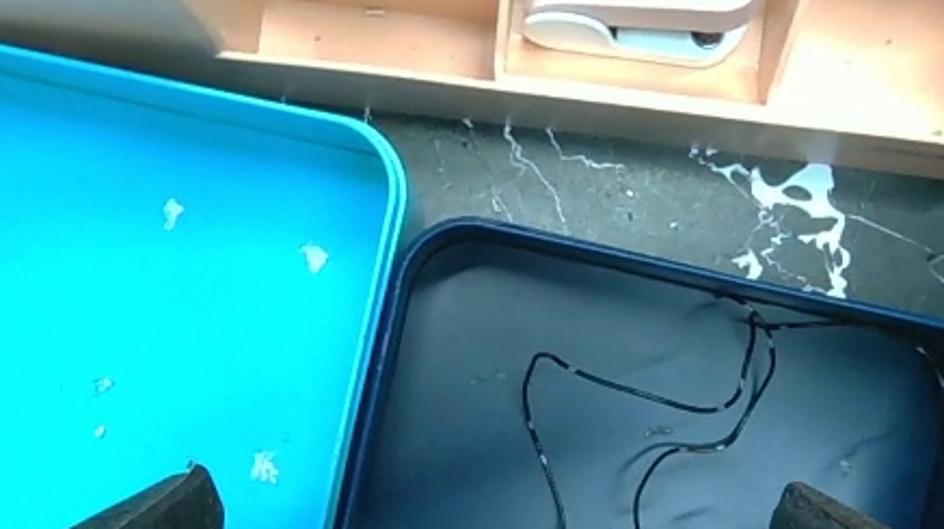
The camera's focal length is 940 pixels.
- which way do i move the gripper sideways to get away from the light blue tray at (50, 255)?
= right
- So if the arm pushes the gripper 3 in forward, do the fingertips end up past the light blue tray at (50, 255) or not? (yes/no)
= No.
